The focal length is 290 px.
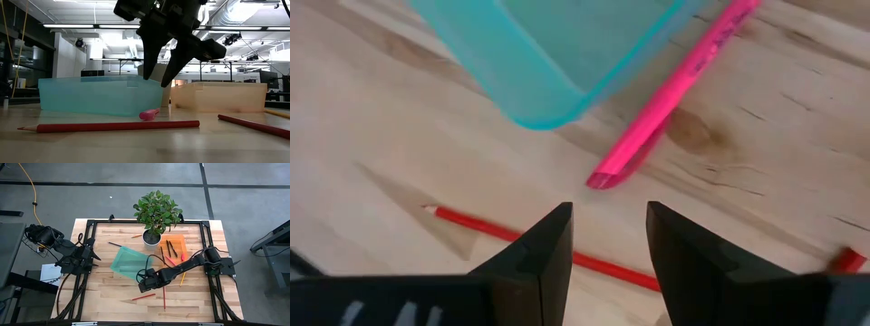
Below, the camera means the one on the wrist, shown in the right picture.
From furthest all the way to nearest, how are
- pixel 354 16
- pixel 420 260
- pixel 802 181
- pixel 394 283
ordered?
pixel 420 260 → pixel 354 16 → pixel 802 181 → pixel 394 283

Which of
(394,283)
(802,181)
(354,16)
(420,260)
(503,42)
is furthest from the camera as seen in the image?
(420,260)

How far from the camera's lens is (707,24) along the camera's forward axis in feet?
0.444

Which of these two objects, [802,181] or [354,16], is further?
[354,16]

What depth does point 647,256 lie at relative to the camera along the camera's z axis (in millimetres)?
168

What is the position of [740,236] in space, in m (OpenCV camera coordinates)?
(0.081, 0.038, 0.151)

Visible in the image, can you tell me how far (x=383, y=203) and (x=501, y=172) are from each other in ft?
0.366

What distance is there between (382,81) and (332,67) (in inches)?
1.86

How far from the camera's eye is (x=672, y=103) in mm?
140

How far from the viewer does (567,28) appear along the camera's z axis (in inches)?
6.08

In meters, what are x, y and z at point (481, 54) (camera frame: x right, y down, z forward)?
(-0.062, -0.064, 0.172)

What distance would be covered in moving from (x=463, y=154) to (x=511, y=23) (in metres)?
0.087

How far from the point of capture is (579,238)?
179 mm

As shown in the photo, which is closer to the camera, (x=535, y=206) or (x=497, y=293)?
(x=497, y=293)

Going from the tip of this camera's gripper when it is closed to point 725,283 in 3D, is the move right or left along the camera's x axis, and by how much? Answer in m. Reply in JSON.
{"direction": "right", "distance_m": 0.017}

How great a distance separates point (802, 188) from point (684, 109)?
0.221 feet

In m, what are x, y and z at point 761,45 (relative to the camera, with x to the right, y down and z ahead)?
(0.079, -0.053, 0.131)

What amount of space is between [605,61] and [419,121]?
13.2cm

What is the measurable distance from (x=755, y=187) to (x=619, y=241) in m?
0.078

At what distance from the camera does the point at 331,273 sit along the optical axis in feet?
0.863

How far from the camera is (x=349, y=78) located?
0.680ft

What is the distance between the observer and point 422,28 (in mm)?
180

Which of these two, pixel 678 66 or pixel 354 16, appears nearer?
pixel 678 66

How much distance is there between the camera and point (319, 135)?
22.9 cm

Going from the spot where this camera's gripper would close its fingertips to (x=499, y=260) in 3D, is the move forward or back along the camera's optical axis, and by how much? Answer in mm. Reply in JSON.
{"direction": "back", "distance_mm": 46}

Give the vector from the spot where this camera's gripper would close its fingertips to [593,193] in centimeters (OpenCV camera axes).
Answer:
(-0.6, -0.1, 6.1)

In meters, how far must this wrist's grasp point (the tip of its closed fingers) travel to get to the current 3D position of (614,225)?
0.064
